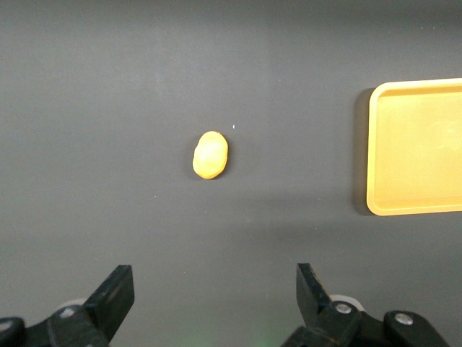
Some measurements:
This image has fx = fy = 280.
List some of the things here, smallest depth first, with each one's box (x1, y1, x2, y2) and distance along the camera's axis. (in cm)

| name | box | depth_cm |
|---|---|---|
| yellow oval object | [193, 131, 228, 179] | 52.1 |
| yellow plastic tray | [367, 78, 462, 215] | 56.7 |

